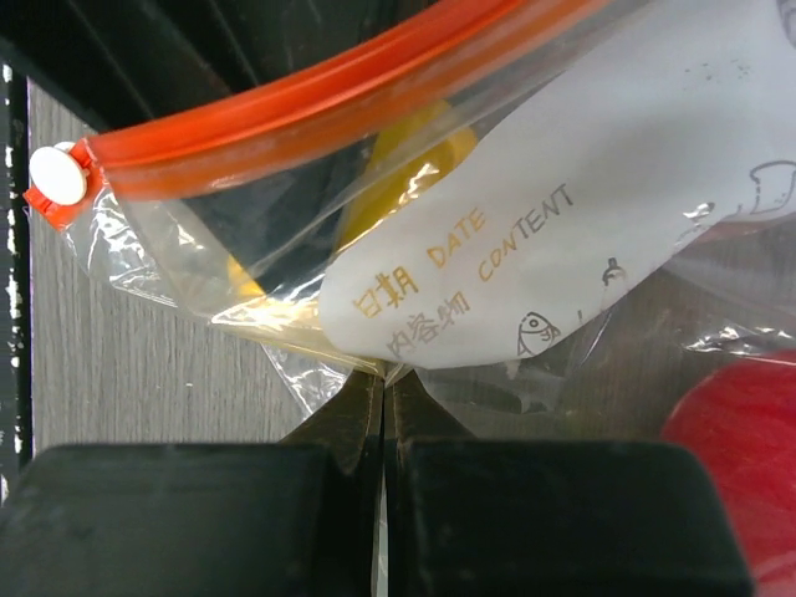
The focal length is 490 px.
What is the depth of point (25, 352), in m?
0.20
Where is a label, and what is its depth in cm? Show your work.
Position in the image: (662, 139)
Edges: (517, 109), (622, 295)
Size in the image = √((622 - 517)² + (295 - 109)²) = 214 px
Actual size ≈ 4.0 cm
Distance from the camera = focal length · actual size / size in the image = 490 · 4.0 / 214 = 9.2 cm
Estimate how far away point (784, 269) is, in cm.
15.7
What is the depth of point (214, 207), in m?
0.08
